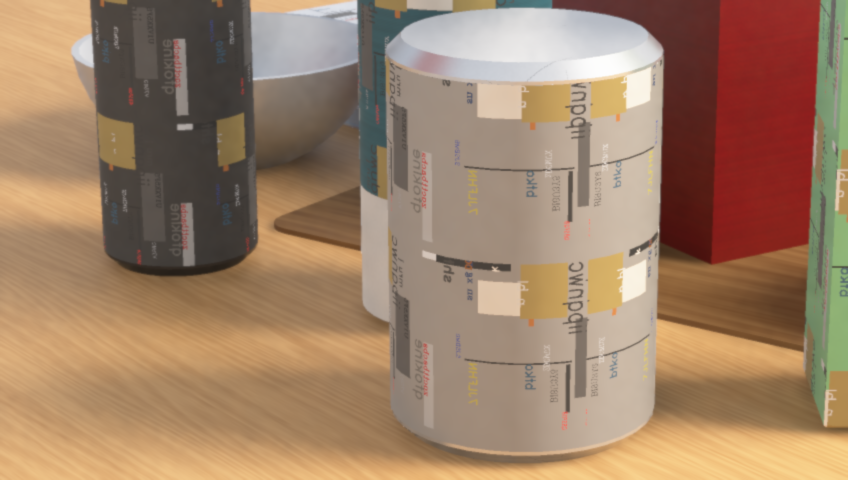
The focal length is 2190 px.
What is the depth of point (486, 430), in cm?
58.1
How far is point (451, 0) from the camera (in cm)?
64.5
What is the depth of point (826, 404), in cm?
60.0
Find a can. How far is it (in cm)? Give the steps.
Pixel: (523, 231)
Edge pixels: (525, 8), (525, 462)
Size in the image = 462 - 8 = 454 px
Real size ≈ 12.6 cm
Distance = focal length * real size / size in the image = 2190 * 12.6 / 454 = 60.8 cm
